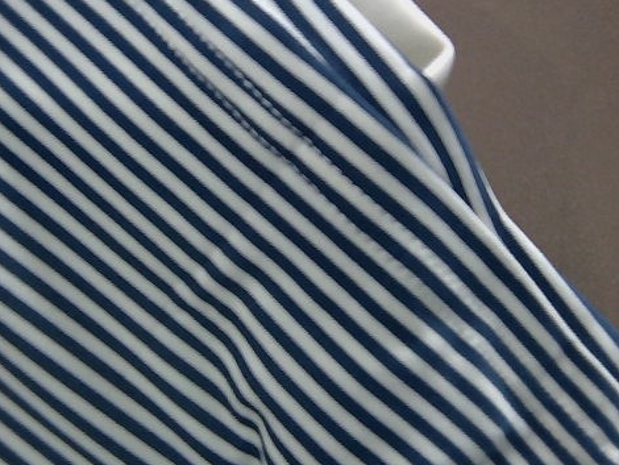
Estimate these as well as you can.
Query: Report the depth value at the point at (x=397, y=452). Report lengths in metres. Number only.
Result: 0.132
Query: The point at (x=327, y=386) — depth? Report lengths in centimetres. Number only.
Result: 13.2
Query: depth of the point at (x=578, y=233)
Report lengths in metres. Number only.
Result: 0.153
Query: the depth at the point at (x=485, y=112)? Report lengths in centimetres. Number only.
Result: 15.1
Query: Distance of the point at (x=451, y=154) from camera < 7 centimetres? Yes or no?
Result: No
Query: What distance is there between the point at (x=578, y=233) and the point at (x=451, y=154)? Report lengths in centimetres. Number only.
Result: 4.2
